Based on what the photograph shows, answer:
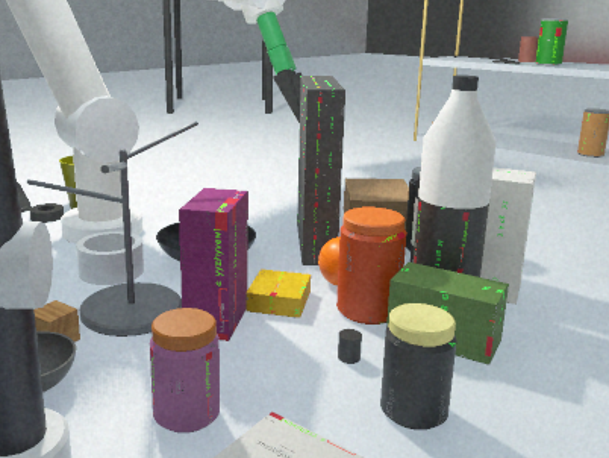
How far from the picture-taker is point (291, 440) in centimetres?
58.0

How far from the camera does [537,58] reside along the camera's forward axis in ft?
5.626

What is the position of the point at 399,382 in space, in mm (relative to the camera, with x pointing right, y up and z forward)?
(89, -145, 605)

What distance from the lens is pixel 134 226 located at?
1.063 metres

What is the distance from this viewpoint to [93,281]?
2.933 feet

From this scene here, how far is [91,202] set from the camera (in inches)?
40.77

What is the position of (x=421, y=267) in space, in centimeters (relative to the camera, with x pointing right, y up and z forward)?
(14.8, -4.8, 80.1)

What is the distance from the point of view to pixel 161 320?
1.931 feet

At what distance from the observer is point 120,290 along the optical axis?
0.849m

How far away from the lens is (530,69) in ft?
5.490

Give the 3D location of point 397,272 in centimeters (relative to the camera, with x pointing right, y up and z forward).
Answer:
(11.7, -5.4, 79.9)

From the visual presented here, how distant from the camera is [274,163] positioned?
1.628 m
